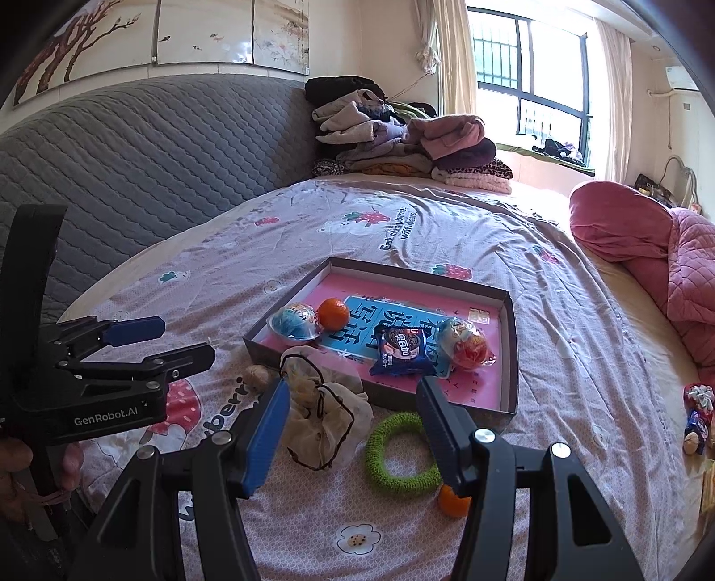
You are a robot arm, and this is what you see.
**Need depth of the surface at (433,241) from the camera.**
0.57 meters

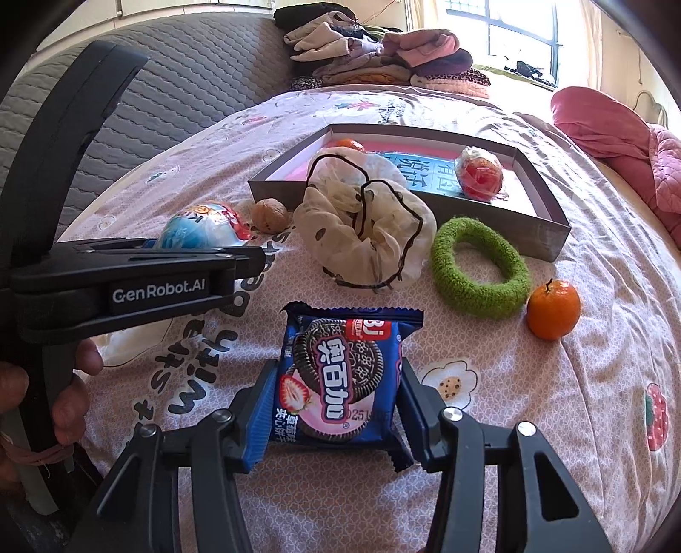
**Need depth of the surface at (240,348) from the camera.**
0.15 meters

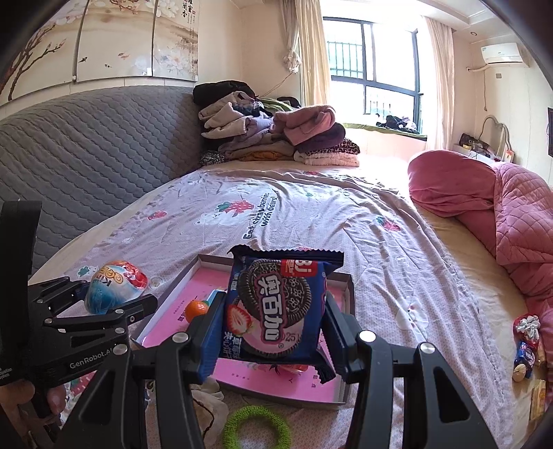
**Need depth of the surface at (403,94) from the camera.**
2.25 meters

